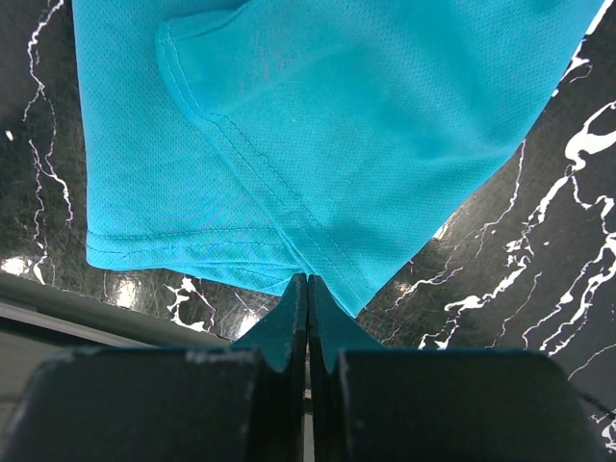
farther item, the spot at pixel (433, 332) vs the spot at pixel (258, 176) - the spot at pixel (433, 332)
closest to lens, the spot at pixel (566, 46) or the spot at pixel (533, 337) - the spot at pixel (566, 46)
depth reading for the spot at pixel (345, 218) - 185 millimetres
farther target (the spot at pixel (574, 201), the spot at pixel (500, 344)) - the spot at pixel (500, 344)
